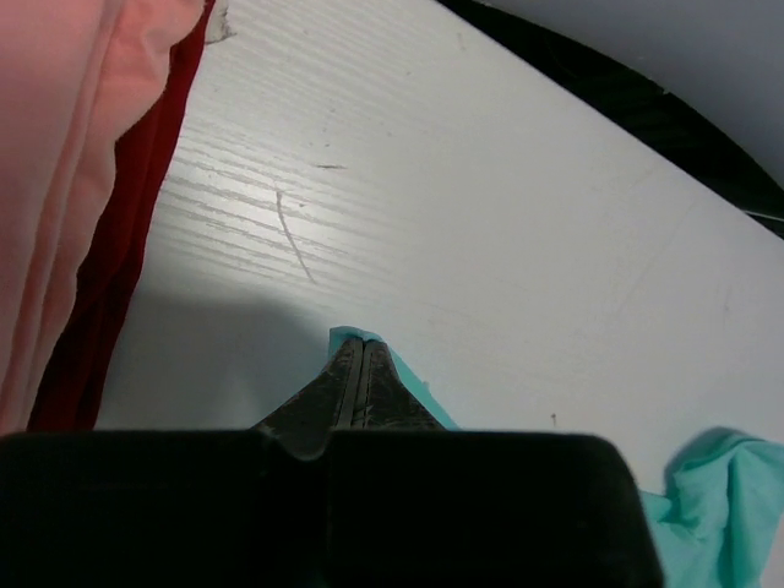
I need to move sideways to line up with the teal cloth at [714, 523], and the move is twenty-six centimetres right.
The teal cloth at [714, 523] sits thirty-six centimetres from the camera.
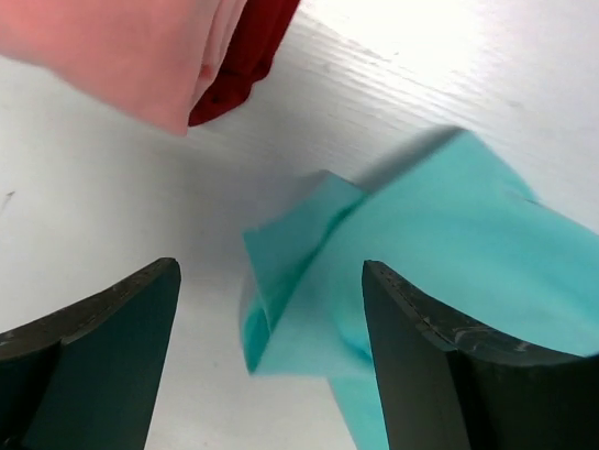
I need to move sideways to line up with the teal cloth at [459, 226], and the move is ten centimetres right.
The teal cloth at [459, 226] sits twenty-two centimetres from the camera.
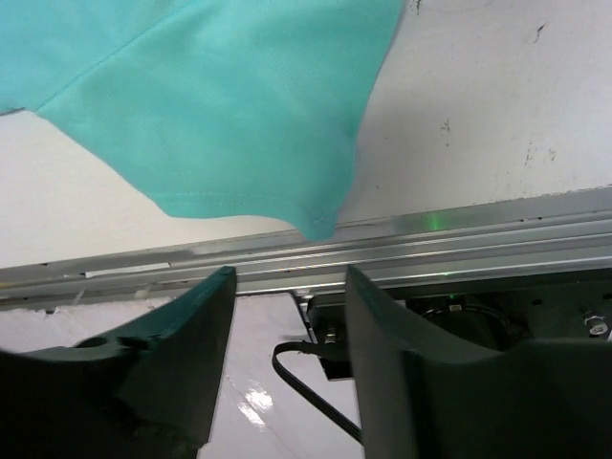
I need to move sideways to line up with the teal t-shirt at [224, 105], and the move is three centimetres left.
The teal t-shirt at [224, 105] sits eighteen centimetres from the camera.
